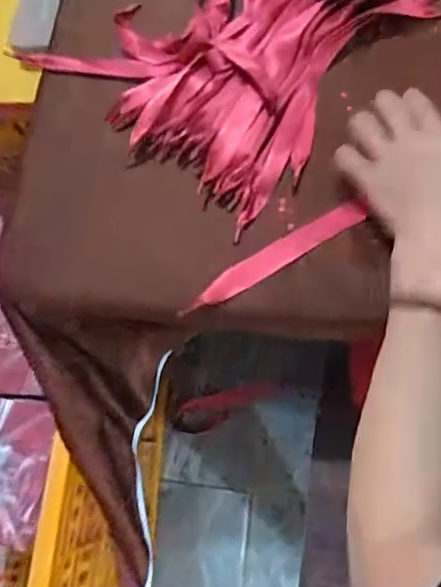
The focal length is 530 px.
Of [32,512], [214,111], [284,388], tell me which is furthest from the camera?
[284,388]

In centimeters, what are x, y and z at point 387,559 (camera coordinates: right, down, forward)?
(8.7, 13.1, 30.2)

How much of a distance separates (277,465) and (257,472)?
0.033 meters

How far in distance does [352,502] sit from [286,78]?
31.6 cm

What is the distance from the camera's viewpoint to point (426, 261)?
369mm

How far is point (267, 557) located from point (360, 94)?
2.223 feet

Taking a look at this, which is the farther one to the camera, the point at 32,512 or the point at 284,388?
the point at 284,388

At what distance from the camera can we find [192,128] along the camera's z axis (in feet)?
1.382

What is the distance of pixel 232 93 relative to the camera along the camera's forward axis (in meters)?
0.416

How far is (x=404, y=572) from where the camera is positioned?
0.964 feet

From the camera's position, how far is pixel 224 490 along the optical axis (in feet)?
2.940

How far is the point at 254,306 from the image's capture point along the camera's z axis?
0.411 m

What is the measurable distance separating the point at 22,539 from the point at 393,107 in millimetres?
575

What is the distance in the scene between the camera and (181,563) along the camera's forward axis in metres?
0.876

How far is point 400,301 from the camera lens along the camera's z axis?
0.342 meters

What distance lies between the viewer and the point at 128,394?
59.5 cm

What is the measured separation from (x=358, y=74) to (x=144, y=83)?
7.78 inches

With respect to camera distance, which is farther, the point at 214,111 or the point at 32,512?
the point at 32,512

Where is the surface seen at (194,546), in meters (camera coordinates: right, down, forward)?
(-0.033, 0.357, 0.881)

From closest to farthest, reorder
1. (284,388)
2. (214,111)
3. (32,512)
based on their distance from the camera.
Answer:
(214,111), (32,512), (284,388)

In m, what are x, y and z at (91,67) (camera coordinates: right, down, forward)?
(-0.122, -0.213, 0.472)

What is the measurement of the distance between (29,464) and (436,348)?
0.491m
